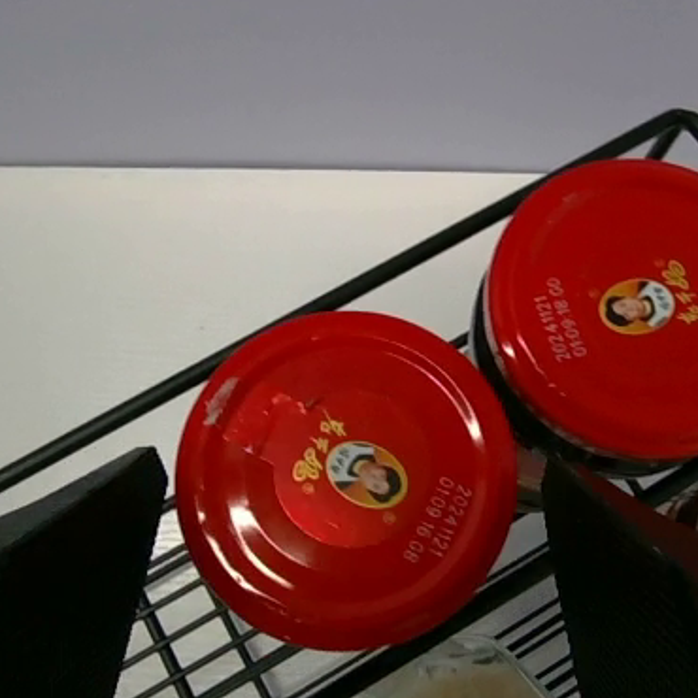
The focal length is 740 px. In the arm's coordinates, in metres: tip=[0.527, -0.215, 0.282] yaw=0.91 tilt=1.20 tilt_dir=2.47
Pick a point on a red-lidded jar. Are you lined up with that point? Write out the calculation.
Red-lidded jar: pixel (346, 466)
Where the gripper would land if lowered straight down: (349, 464)
Offset right in the image ≈ 0.000 m
Offset up in the image ≈ -0.003 m
Image right, in the arm's axes = (cos(yaw), sin(yaw)) = (cos(0.91), sin(0.91)) = (0.614, 0.790)
Image up, in the arm's axes = (-sin(yaw), cos(yaw)) = (-0.790, 0.614)
Move = offset right × image right + offset up × image up = 0.000 × (0.614, 0.790) + (-0.003) × (-0.790, 0.614) = (0.002, -0.002) m
Goal = tip + move = (0.527, -0.215) + (0.002, -0.002) = (0.529, -0.217) m
Distance to move = √(0.002² + (-0.002)²) = 0.003 m
Lined up (within 0.02 m)? 0.003 < 0.02, so yes
